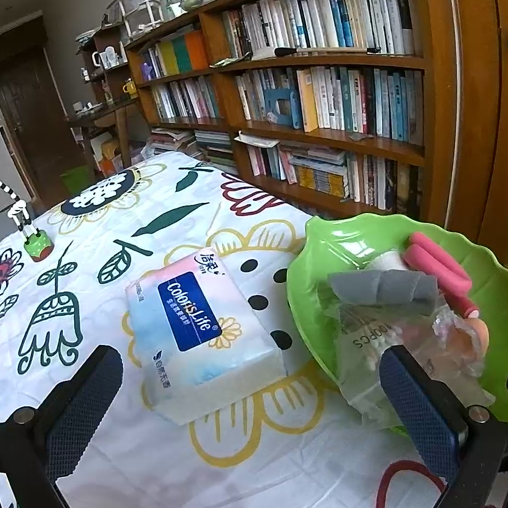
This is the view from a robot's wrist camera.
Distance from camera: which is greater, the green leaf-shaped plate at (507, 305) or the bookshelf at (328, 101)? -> the bookshelf
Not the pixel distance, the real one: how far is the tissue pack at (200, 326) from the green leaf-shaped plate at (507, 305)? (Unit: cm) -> 23.9cm
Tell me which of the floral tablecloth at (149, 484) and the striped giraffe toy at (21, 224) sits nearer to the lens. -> the floral tablecloth
